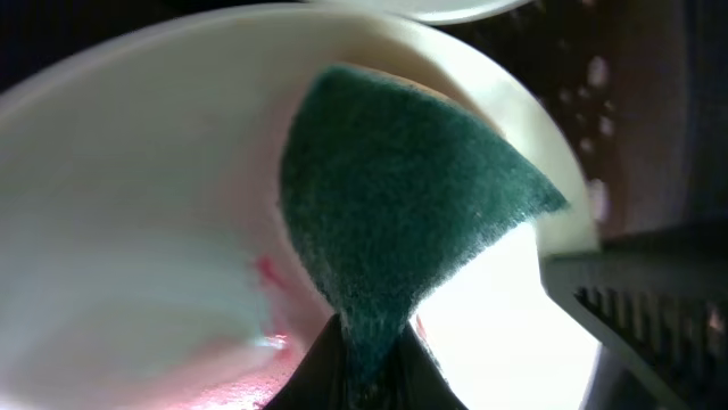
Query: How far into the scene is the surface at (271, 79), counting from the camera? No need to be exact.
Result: about 10 centimeters
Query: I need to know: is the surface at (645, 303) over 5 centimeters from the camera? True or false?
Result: true
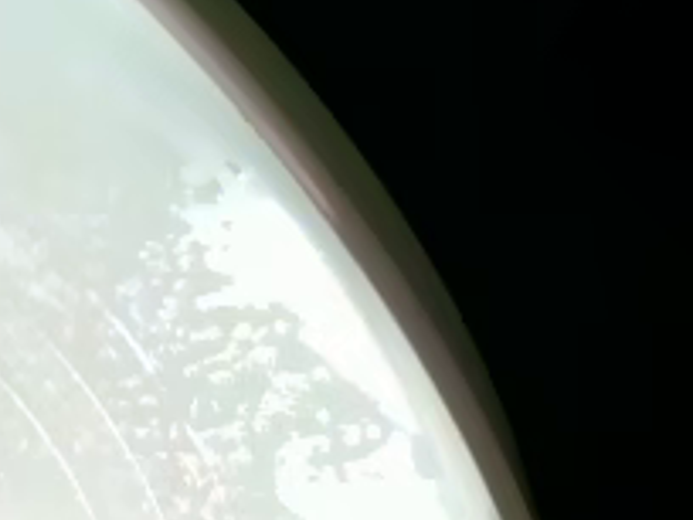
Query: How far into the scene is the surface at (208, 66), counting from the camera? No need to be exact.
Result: about 8 centimeters
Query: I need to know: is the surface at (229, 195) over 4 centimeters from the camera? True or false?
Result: true
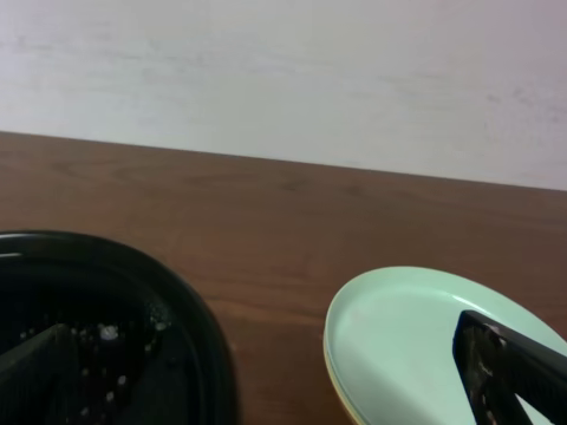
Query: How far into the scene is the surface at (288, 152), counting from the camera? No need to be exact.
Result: about 61 centimeters
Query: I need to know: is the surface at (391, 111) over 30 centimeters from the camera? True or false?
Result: true
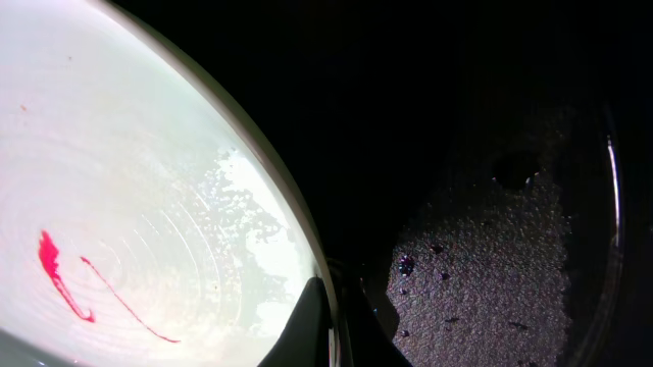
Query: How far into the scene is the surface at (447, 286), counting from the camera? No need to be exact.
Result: about 10 centimeters
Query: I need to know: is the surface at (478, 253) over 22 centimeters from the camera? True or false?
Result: false
